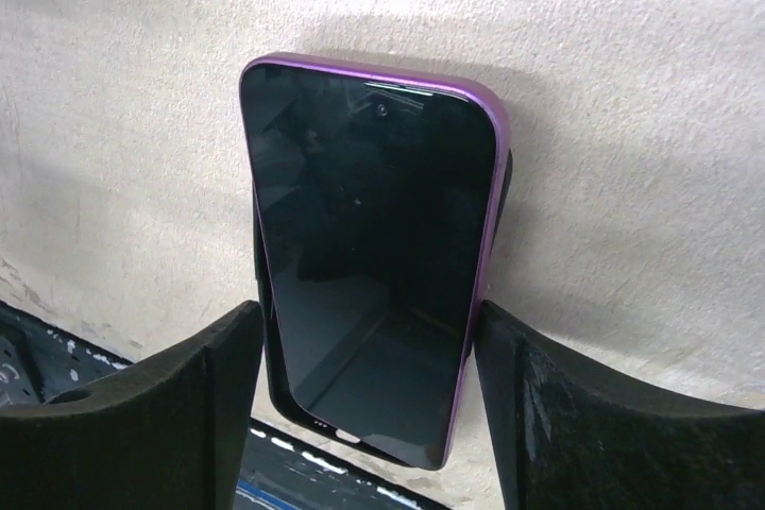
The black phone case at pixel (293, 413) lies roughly 85 millimeters from the fingertips.
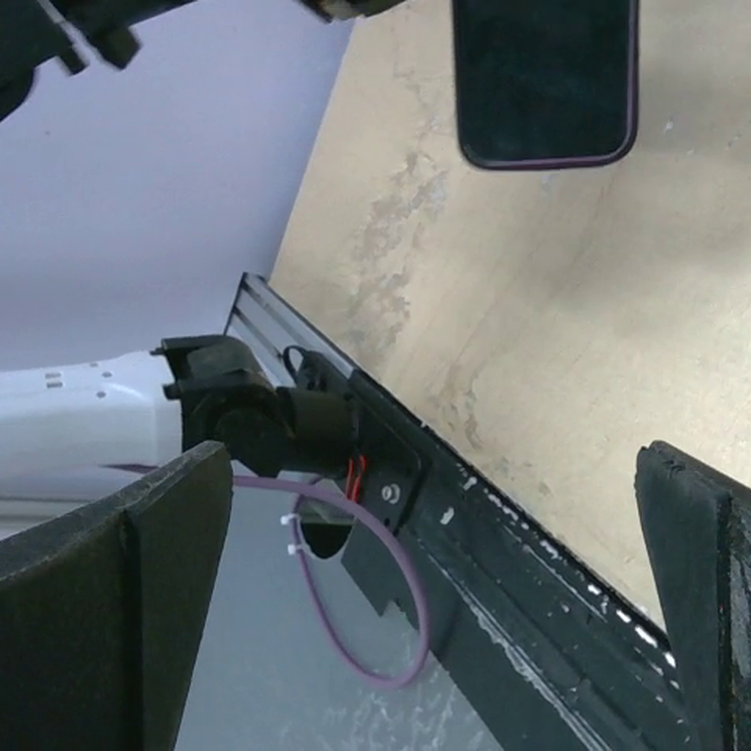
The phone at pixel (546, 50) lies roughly 194 millimeters from the fingertips.
